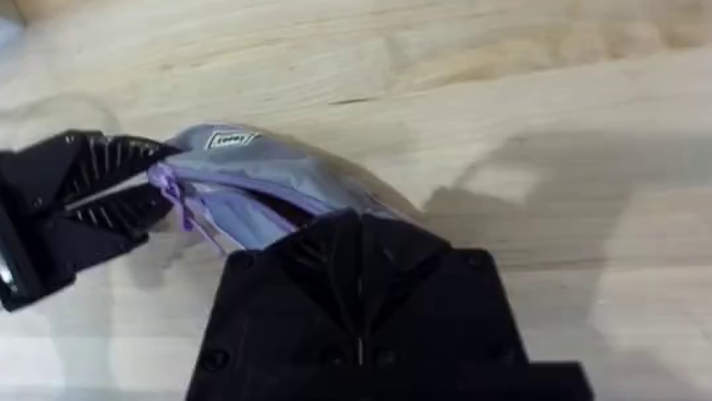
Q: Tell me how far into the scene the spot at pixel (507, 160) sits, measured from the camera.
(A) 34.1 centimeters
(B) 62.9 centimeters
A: A
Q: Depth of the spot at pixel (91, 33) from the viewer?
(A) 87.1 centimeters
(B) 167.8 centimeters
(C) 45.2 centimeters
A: C
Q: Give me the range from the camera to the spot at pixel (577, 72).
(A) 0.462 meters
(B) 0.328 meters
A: B
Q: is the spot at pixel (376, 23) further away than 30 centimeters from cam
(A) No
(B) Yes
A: B
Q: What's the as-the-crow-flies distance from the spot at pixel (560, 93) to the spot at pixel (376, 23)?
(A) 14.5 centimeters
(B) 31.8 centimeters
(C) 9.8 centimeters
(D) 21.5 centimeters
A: A
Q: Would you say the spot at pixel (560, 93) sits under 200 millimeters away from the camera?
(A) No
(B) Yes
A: A
